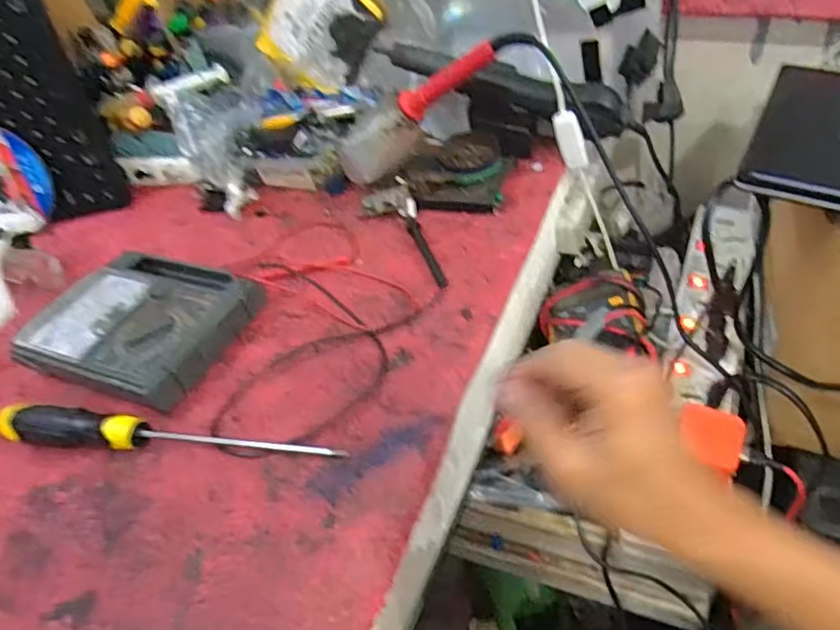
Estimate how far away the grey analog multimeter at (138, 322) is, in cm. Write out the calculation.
Endpoints: (12, 356), (263, 289)
Physical size ≈ 20.6 cm
Size in pixels = √((263 − 12)² + (356 − 289)²) = 260 px
Focal length ≈ 610 px
Distance from the camera = focal length × physical size ÷ size in pixels = 610 × 20.6 ÷ 260 = 48.3 cm
